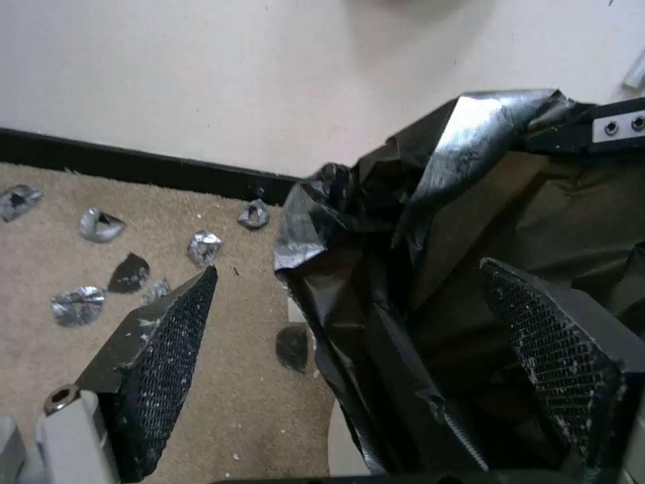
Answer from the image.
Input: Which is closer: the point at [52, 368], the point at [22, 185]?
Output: point at [52, 368]
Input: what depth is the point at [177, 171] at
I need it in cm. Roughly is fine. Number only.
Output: 60
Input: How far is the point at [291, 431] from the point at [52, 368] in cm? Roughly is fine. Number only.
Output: 32
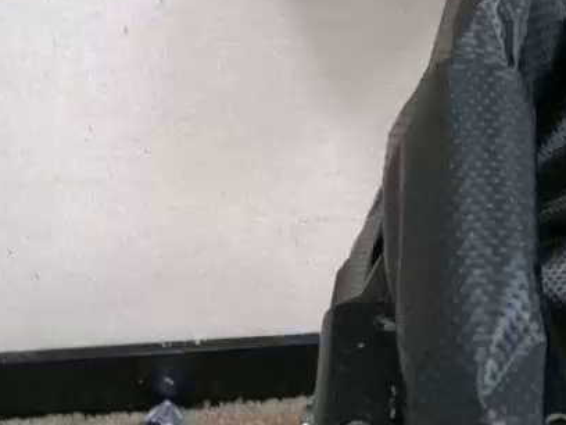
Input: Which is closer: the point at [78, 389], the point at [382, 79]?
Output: point at [382, 79]
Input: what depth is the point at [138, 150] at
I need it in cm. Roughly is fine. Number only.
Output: 54
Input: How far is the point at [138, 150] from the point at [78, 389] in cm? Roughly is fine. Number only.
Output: 18
